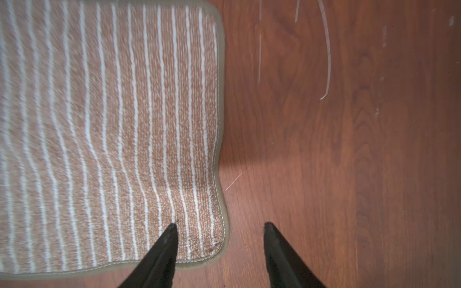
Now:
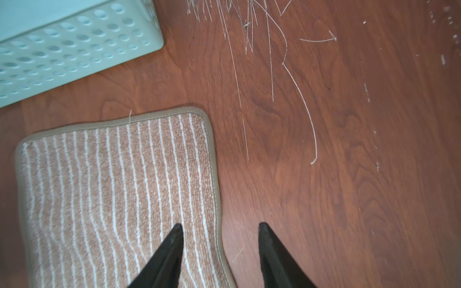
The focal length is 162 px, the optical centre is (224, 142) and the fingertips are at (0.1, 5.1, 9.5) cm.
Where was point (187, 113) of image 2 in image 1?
[198, 7]
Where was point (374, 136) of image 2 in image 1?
[381, 82]
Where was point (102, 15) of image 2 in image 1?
out of view
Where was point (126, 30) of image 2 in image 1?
out of view
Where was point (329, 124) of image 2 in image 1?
[345, 61]
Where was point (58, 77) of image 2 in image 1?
out of view
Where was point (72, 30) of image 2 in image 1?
out of view
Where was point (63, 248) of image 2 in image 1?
[7, 153]
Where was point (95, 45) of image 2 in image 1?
out of view
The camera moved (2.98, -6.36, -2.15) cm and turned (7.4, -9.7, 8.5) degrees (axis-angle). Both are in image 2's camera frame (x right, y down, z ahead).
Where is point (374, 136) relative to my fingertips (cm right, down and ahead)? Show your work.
Same point in image 1: (381, 82)
Lens distortion: small
With the camera's turn undone = (381, 82) rotated by (-7.4, 9.7, -8.5) degrees = (422, 68)
Shift in y = 68 - 136 = -68 px
Pixels from centre = 68 - 142 = -74 px
Depth = (focal length * move down - pixels from centre * move ahead) / shift = (162 * (-6.36) - (-74) * (-2.15)) / (-68) = (-1030.32 - 159.1) / (-68) = -1189.42 / (-68) = 17.5 cm
Right of the camera = (x - centre x) * depth / focal length = (374 - 224) * 17.5 / 162 = 16.2 cm
Down from the camera = (y - centre y) * depth / focal length = (136 - 142) * 17.5 / 162 = -0.6 cm
Offset = (right, down, depth) - fingertips = (16.2, -0.6, 17.5) - (0.1, 5.1, 9.5) = (16.1, -5.7, 8.0) cm
Between the fingers? no
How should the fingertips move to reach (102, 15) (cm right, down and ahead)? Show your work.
Same point in image 1: out of view, so can't triangulate
Depth by eye: about 14.1 cm
Right of the camera: about -10.7 cm
Down from the camera: about -10.4 cm
Offset = (right, down, depth) - fingertips = (-10.7, -10.4, 14.1) - (0.1, 5.1, 9.5) = (-10.8, -15.5, 4.6) cm
Between the fingers? no
